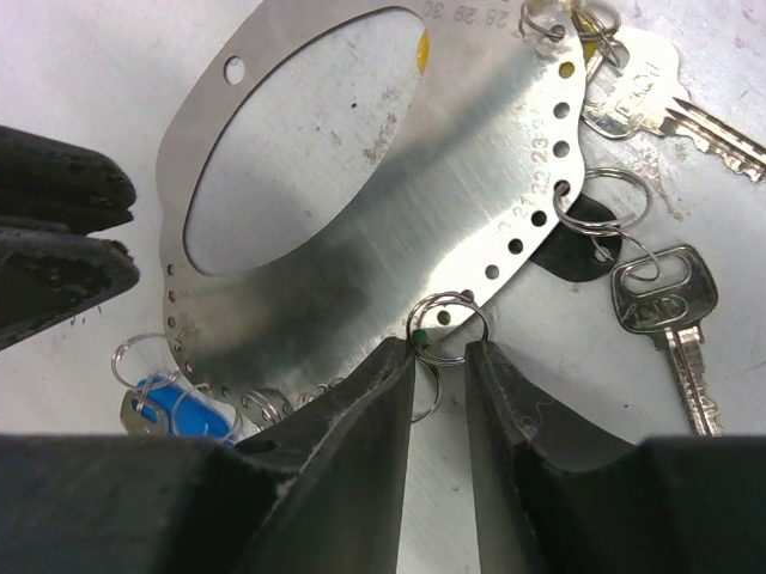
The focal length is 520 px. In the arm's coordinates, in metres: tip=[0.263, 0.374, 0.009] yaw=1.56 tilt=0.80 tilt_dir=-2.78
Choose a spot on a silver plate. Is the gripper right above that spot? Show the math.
Silver plate: pixel (279, 325)
Where the gripper would land: (445, 345)
Gap right in the image ≈ -0.059 m
Gap up in the image ≈ 0.001 m
Image right, in the arm's axes = (cos(yaw), sin(yaw)) = (cos(1.56), sin(1.56)) = (0.011, 1.000)
Image up, in the arm's axes = (-sin(yaw), cos(yaw)) = (-1.000, 0.011)
Move = gap right × image right + gap up × image up = -0.059 × (0.011, 1.000) + 0.001 × (-1.000, 0.011) = (-0.002, -0.059) m
Target = tip + move = (0.263, 0.374) + (-0.002, -0.059) = (0.261, 0.315) m
Length of the move = √((-0.002)² + (-0.059)²) = 0.059 m
Lined up (within 0.02 m)? 0.059 ≥ 0.02, so no
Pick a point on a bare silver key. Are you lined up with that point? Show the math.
Bare silver key: pixel (660, 313)
Where the gripper would land: (445, 345)
Gap right in the image ≈ 0.059 m
Gap up in the image ≈ 0.014 m
Image right, in the arm's axes = (cos(yaw), sin(yaw)) = (cos(1.56), sin(1.56)) = (0.011, 1.000)
Image up, in the arm's axes = (-sin(yaw), cos(yaw)) = (-1.000, 0.011)
Move = gap right × image right + gap up × image up = 0.059 × (0.011, 1.000) + 0.014 × (-1.000, 0.011) = (-0.013, 0.059) m
Target = tip + move = (0.263, 0.374) + (-0.013, 0.059) = (0.250, 0.433) m
Length of the move = √((-0.013)² + 0.059²) = 0.060 m
Lined up (within 0.02 m)? 0.060 ≥ 0.02, so no
